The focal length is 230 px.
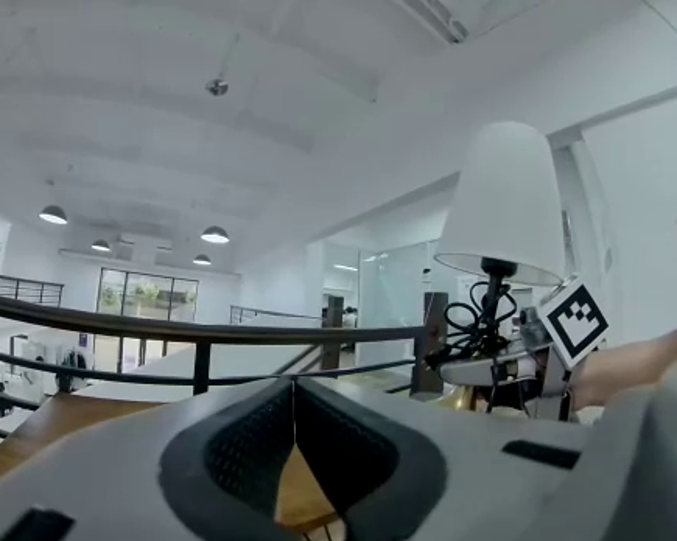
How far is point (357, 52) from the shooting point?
1.92m

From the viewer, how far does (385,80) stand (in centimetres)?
226.2

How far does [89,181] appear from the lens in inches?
119.95

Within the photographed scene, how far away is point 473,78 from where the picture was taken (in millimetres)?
1494

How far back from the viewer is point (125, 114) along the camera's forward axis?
2.10m

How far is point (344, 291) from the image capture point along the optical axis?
198.59 inches

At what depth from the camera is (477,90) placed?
1489 mm

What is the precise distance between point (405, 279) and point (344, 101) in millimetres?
3054

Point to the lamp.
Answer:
(501, 204)

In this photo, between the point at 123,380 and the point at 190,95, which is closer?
the point at 123,380

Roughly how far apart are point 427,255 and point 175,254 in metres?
6.41

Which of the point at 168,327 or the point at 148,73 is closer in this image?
the point at 168,327

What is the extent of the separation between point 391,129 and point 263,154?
2293mm

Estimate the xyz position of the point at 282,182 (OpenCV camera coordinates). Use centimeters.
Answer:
(-106.7, -174.8, 437.2)

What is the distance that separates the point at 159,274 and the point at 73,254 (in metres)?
2.73

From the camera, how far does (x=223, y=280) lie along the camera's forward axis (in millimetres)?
6602

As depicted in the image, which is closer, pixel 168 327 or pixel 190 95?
pixel 168 327

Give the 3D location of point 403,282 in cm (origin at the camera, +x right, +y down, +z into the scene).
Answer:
(120.0, 21.4, 434.7)
